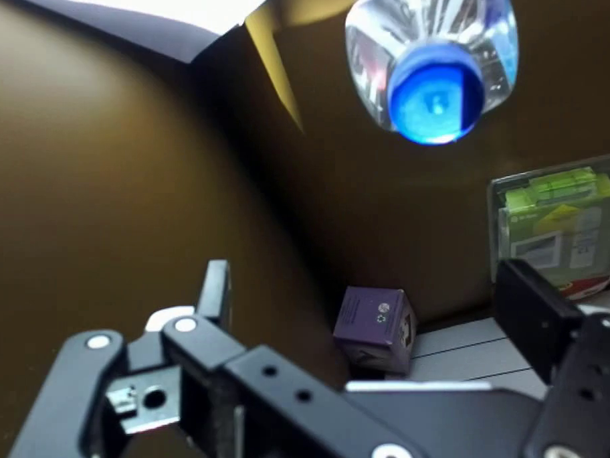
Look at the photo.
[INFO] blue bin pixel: not found
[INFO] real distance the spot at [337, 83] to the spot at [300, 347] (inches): 8.5
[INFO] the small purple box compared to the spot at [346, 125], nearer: spot at [346, 125]
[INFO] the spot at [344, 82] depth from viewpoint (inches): 13.4
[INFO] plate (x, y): no plate in view
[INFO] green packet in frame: yes
